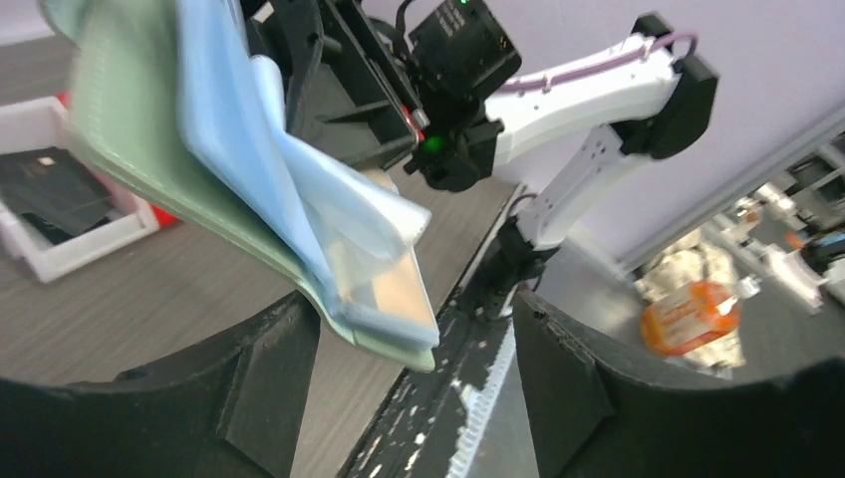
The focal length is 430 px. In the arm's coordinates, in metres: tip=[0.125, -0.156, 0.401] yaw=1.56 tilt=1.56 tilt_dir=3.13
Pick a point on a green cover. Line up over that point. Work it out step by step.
Green cover: at (125, 139)
Spot straight below the gripper: (406, 304)
Gap right in the image: about -0.080 m
Gap up in the image: about -0.018 m, ignoring height (the point only appears above the landing spot because of the viewpoint)
Image right, in the arm's axes = (cos(yaw), sin(yaw)) = (cos(1.56), sin(1.56)) = (0.011, 1.000)
Image up, in the arm's axes = (-sin(yaw), cos(yaw)) = (-1.000, 0.011)
Move = gap right * image right + gap up * image up = -0.080 * (0.011, 1.000) + (-0.018) * (-1.000, 0.011) = (0.017, -0.080) m
New position = tip + move = (0.125, -0.156) + (0.017, -0.080) = (0.142, -0.236) m
Length of the move = sqrt(0.017^2 + (-0.080)^2) = 0.082 m
Lined up already (within 0.02 m)? 0.082 >= 0.02, so no
